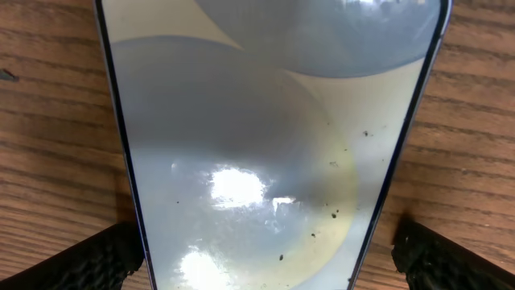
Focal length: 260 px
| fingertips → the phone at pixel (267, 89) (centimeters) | 5.6 |
